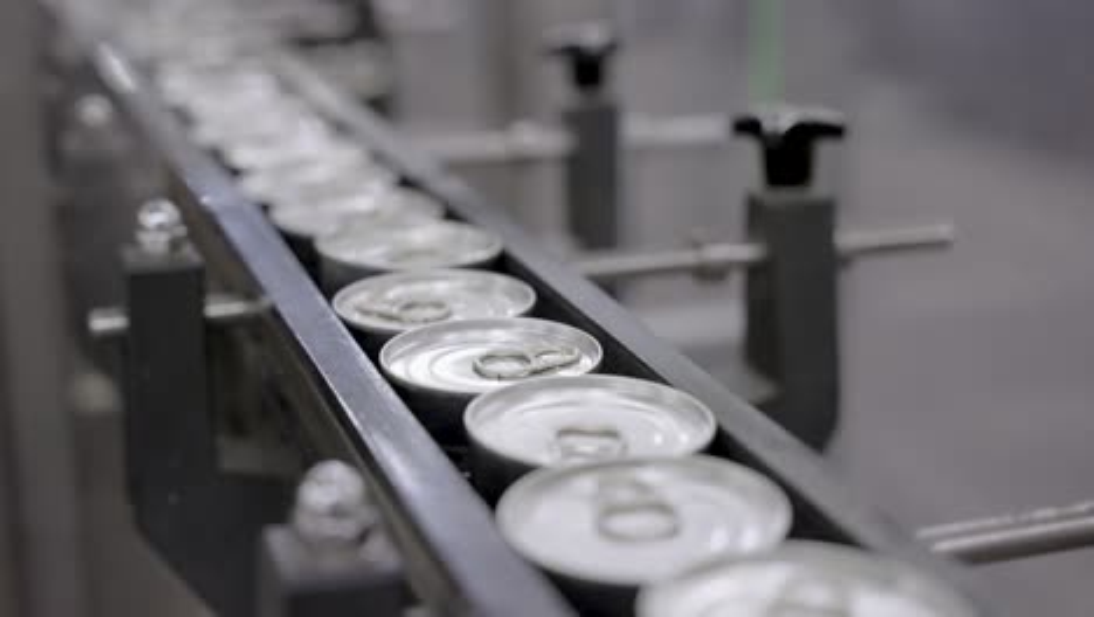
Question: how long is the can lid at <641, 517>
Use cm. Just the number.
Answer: 5.4

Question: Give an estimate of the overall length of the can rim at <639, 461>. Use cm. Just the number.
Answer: 5.4

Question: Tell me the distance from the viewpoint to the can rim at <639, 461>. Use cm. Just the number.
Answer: 43.0

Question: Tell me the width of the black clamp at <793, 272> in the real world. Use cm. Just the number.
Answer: 2.6

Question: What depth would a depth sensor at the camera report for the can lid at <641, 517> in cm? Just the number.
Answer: 41.3

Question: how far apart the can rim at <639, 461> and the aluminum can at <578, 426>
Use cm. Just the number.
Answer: 2.4

